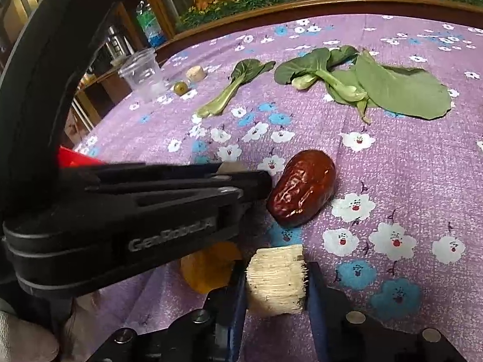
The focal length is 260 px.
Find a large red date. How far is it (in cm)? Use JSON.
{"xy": [306, 186], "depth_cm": 14.1}
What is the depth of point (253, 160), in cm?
20.1
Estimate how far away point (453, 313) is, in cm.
9.5
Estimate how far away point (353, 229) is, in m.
0.142
